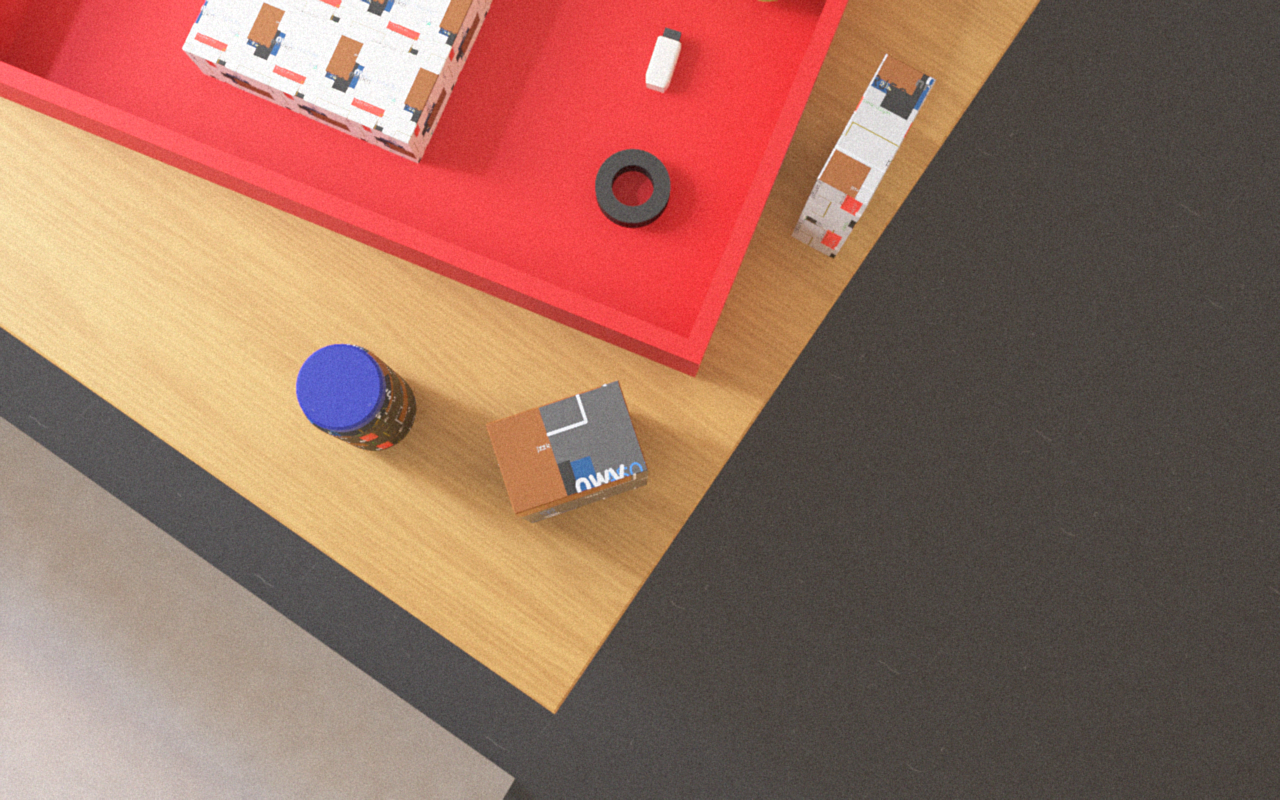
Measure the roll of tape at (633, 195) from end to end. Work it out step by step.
Actual span ~ 6.0 cm
Edge pixels: (633, 149), (633, 227)
Apparent span = 227 - 149 = 78 px
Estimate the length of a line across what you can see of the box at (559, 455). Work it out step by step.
Actual span ~ 9.0 cm
Edge pixels: (502, 475), (635, 431)
Apparent span = sqrt((635 - 502)**2 + (475 - 431)**2) = 140 px
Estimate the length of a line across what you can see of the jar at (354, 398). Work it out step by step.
Actual span ~ 5.9 cm
Edge pixels: (327, 433), (383, 363)
Apparent span = sqrt((383 - 327)**2 + (433 - 363)**2) = 90 px
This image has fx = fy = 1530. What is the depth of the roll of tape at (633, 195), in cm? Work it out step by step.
Distance from the camera = focal length * actual span / apparent span = 1530 * 6.0 / 78 = 117.7 cm
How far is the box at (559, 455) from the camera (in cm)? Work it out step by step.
Distance from the camera = focal length * actual span / apparent span = 1530 * 9.0 / 140 = 98.4 cm
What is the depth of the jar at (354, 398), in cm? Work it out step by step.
Distance from the camera = focal length * actual span / apparent span = 1530 * 5.9 / 90 = 100.3 cm
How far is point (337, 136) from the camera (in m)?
1.17
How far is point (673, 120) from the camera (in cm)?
117.5
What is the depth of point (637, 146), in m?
1.17
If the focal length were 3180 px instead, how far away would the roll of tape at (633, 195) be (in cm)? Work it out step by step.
Distance from the camera = focal length * actual span / apparent span = 3180 * 6.0 / 78 = 244.6 cm
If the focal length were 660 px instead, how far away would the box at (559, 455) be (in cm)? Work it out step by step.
Distance from the camera = focal length * actual span / apparent span = 660 * 9.0 / 140 = 42.4 cm
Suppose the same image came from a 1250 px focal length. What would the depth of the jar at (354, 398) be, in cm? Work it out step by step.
Distance from the camera = focal length * actual span / apparent span = 1250 * 5.9 / 90 = 81.9 cm
